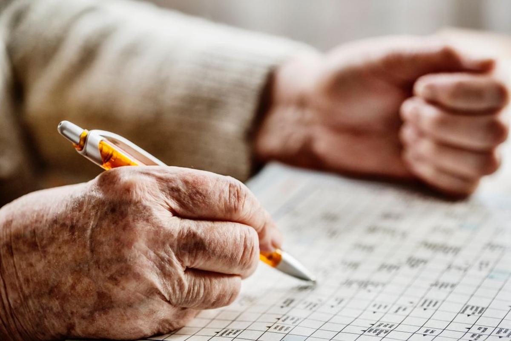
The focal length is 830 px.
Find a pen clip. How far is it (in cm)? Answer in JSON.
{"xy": [130, 148], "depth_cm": 36.7}
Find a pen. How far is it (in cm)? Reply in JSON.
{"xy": [135, 155], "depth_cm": 37.0}
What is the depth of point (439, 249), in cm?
42.8
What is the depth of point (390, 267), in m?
0.412
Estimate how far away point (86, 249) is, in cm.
34.0
